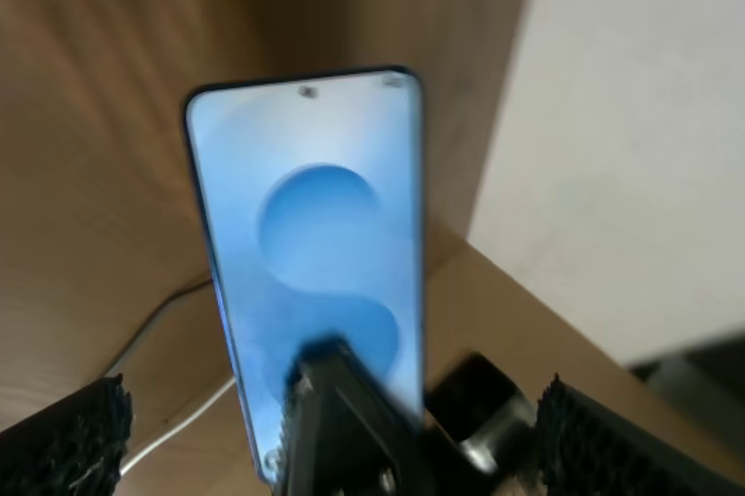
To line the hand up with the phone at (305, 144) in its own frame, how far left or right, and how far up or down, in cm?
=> 1.0 to the left, 3.8 up
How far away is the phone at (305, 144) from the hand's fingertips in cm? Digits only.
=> 8.0
